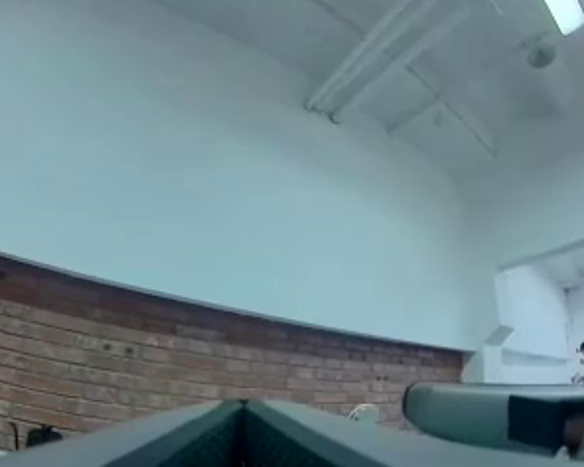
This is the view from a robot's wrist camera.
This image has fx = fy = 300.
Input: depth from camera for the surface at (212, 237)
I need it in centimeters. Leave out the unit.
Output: 114.8
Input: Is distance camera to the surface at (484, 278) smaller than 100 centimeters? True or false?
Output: false
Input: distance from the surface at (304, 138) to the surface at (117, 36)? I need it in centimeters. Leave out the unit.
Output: 113.5
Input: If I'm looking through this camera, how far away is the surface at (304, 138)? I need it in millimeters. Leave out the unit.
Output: 1698
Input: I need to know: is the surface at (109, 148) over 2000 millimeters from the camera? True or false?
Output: false
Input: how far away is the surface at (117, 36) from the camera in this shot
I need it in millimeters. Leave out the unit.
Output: 1204
